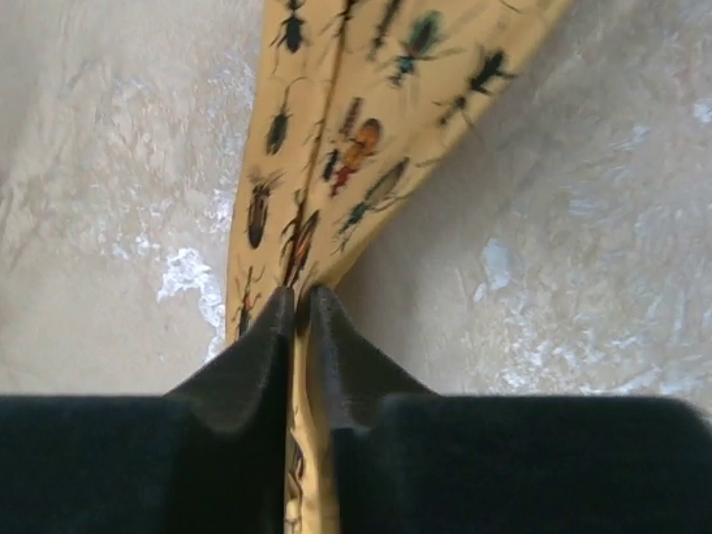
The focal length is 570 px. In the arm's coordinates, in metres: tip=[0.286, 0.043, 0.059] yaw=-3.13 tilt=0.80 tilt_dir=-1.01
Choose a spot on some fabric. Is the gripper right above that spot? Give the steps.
Fabric: pixel (396, 48)
Spot straight below the gripper: (377, 254)
Offset right in the picture ≈ 0.012 m
Offset up in the picture ≈ 0.066 m
Picture right, in the arm's axes = (cos(yaw), sin(yaw)) = (cos(-3.13), sin(-3.13)) = (-1.000, -0.012)
Picture up, in the arm's axes = (-sin(yaw), cos(yaw)) = (0.012, -1.000)
Move = offset right · picture right + offset up · picture up = 0.012 · (-1.000, -0.012) + 0.066 · (0.012, -1.000) = (-0.011, -0.066) m
New position = tip + move = (0.286, 0.043) + (-0.011, -0.066) = (0.275, -0.023) m
Length of the move = √((-0.011)² + (-0.066)²) = 0.067 m
Lined up (within 0.02 m)? 0.067 ≥ 0.02, so no
